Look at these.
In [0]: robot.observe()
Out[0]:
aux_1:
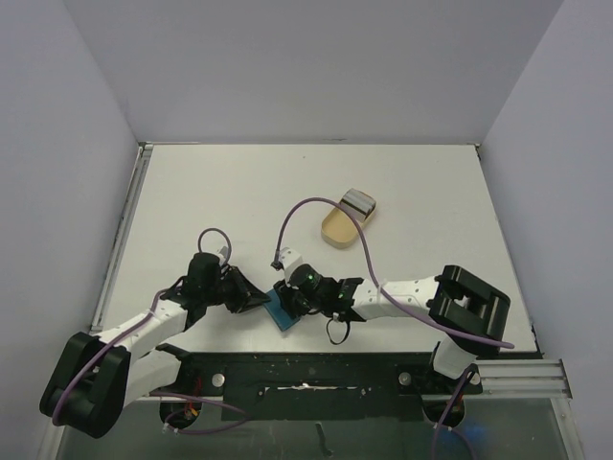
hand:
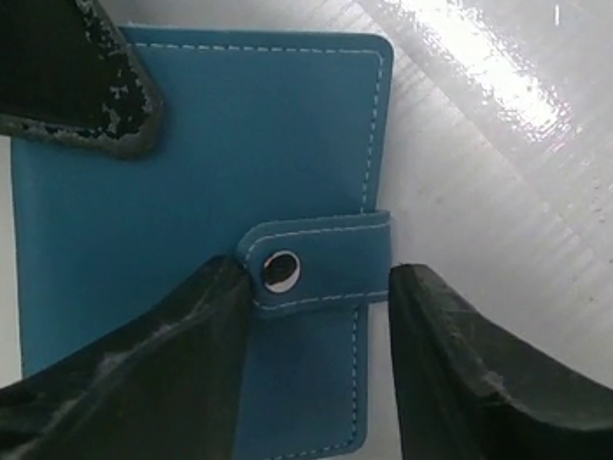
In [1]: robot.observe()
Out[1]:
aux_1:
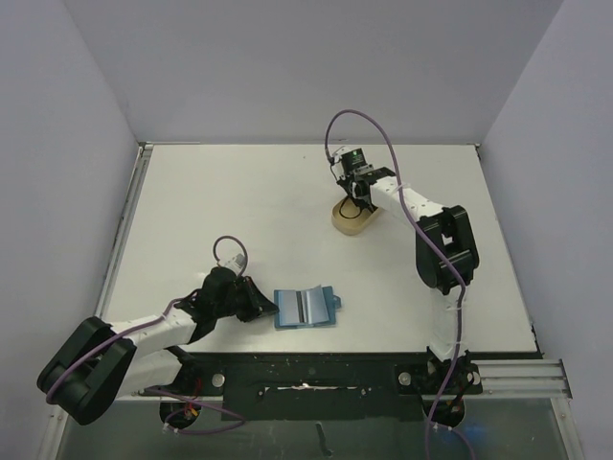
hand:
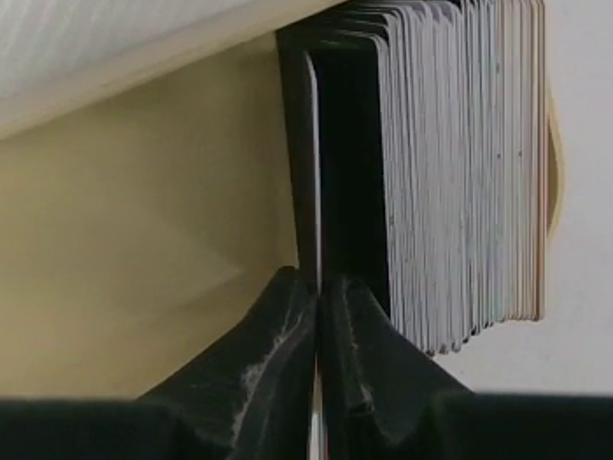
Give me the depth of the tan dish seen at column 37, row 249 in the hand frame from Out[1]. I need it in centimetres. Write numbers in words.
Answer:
eighteen centimetres
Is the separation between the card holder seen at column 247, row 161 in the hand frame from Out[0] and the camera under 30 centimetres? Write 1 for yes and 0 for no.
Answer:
1
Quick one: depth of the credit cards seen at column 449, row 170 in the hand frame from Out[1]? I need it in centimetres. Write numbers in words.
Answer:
fifteen centimetres
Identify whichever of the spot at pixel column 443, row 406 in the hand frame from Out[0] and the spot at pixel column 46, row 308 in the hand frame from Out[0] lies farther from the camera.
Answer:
the spot at pixel column 46, row 308 in the hand frame from Out[0]
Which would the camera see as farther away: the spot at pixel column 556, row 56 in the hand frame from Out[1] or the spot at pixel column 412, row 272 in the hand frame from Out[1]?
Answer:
the spot at pixel column 556, row 56 in the hand frame from Out[1]
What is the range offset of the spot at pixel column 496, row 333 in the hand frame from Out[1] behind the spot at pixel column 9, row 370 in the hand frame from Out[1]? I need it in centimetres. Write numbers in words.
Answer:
nine centimetres
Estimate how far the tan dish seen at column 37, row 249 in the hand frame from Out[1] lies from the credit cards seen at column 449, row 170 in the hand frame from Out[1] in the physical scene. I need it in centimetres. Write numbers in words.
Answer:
eleven centimetres
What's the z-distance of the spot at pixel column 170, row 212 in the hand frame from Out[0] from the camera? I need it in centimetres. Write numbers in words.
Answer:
fourteen centimetres
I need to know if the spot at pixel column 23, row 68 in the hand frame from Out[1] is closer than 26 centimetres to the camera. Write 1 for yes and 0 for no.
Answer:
1
